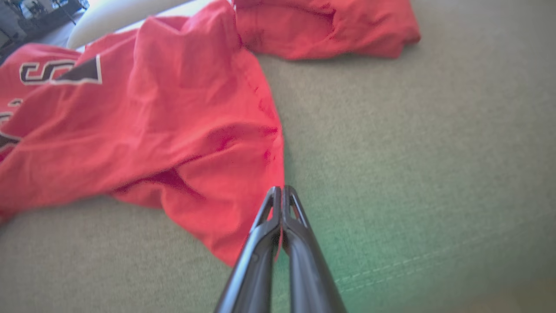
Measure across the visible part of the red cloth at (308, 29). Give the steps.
True size: about 14.0 cm
Edge pixels: (238, 29), (418, 29)
Size in the image = 418 - 238 = 180 px
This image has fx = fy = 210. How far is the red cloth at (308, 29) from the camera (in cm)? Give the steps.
Depth = focal length * true size / size in the image = 210 * 14.0 / 180 = 16.3 cm
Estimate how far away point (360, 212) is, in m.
0.14
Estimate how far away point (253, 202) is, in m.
0.13
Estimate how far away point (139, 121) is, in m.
0.15
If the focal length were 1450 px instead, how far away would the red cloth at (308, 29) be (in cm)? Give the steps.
Depth = focal length * true size / size in the image = 1450 * 14.0 / 180 = 112.8 cm
